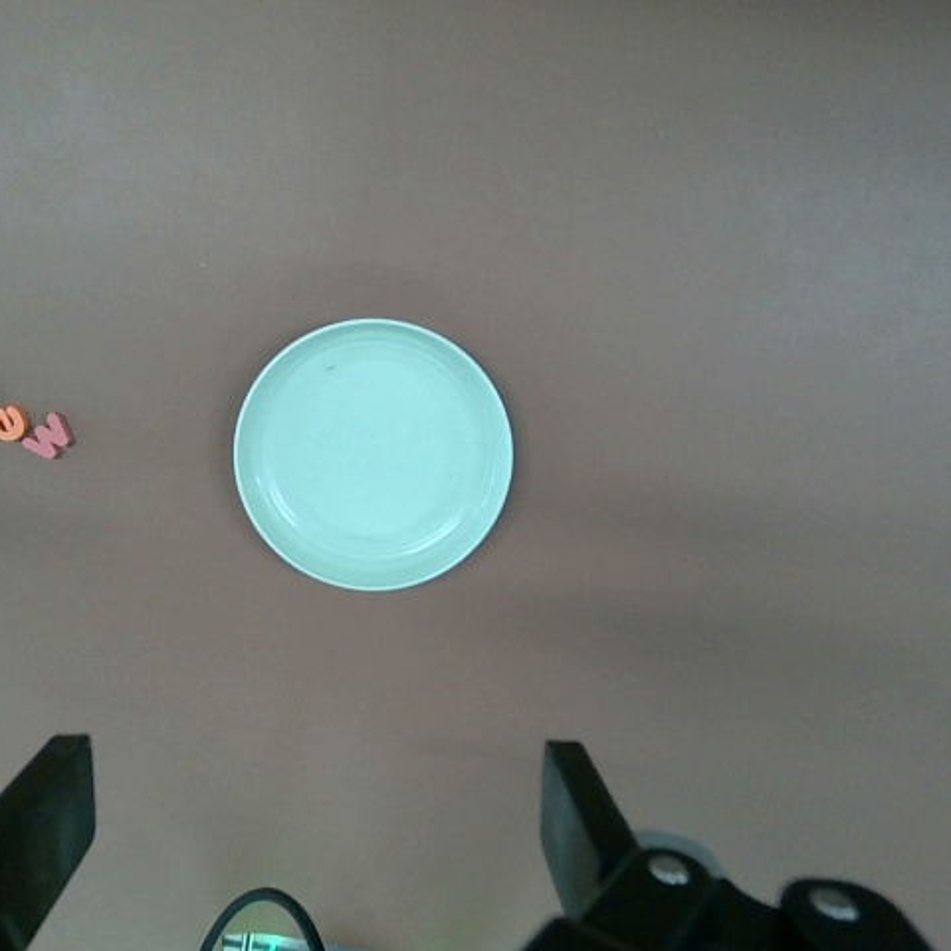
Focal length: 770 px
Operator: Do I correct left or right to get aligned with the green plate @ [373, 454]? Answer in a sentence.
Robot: In this image, the green plate @ [373, 454] sits on the gripper's right.
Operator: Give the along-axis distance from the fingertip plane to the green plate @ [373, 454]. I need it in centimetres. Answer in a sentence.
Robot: The remaining forward travel before the fingers are even with the green plate @ [373, 454] is 40.9 centimetres.
